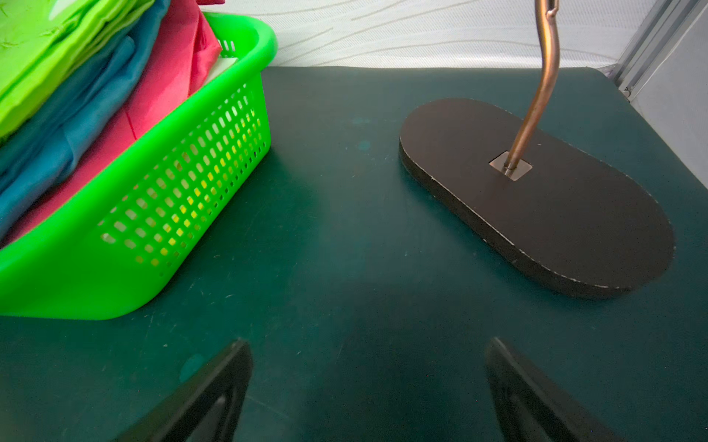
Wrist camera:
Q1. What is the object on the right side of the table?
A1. It is a flat, dark base with rounded ends and a bent copper-coloured rod standing up from it.

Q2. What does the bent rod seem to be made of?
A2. Copper-coloured metal

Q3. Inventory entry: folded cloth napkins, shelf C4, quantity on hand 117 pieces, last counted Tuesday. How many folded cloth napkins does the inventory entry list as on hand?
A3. 117 pieces

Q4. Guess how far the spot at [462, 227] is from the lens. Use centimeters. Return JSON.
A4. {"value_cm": 20.3}

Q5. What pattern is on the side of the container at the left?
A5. Rows of small holes

